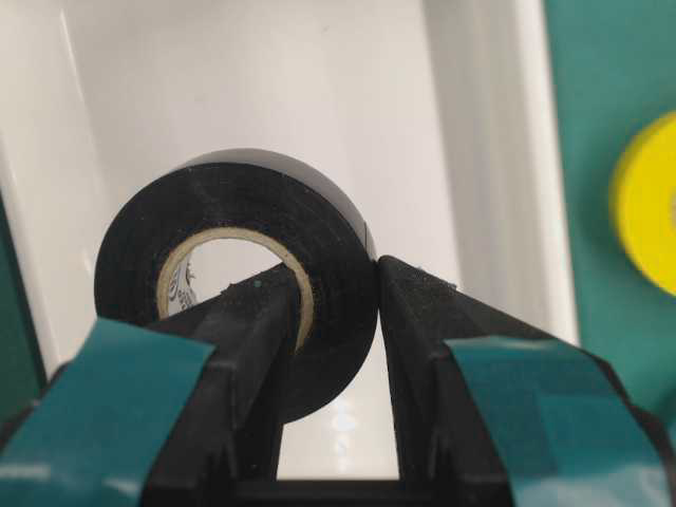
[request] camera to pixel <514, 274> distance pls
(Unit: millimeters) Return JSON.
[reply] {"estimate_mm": 281}
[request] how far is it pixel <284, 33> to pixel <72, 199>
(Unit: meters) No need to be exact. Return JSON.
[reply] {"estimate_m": 0.12}
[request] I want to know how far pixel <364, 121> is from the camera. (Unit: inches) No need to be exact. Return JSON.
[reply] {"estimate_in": 11}
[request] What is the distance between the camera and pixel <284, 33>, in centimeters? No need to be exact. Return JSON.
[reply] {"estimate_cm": 28}
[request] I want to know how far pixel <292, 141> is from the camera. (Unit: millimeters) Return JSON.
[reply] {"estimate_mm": 294}
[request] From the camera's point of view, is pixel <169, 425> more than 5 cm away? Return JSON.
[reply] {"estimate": true}
